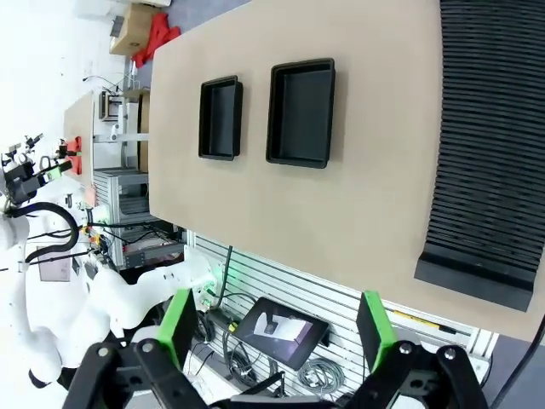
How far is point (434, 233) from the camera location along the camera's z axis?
0.391 metres

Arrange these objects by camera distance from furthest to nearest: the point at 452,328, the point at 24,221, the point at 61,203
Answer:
the point at 61,203
the point at 24,221
the point at 452,328

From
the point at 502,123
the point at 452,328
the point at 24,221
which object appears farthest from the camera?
the point at 24,221

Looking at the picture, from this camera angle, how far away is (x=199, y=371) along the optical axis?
1.147m

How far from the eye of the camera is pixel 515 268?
0.309m

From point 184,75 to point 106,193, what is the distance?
1354 millimetres

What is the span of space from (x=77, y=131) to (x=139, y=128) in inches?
19.49

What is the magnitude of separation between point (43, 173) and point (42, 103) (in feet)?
9.358

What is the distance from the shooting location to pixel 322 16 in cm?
48.6

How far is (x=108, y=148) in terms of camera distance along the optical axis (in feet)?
9.395

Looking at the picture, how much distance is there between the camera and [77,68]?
2.583m

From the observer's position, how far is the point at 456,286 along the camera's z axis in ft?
1.154

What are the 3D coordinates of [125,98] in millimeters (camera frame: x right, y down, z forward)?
(-1187, -915, 2149)

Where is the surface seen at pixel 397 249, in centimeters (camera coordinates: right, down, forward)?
(20.0, 6.0, 45.8)

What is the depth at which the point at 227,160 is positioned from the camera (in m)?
0.671

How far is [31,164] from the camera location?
569 millimetres

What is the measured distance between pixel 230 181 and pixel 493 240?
1.839 ft

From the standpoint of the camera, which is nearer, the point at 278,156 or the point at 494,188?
the point at 494,188

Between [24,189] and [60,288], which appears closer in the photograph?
[24,189]

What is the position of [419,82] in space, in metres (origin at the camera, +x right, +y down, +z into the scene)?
(0.222, -0.196, 0.395)

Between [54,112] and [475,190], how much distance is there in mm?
3534

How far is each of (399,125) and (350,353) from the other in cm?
55.8
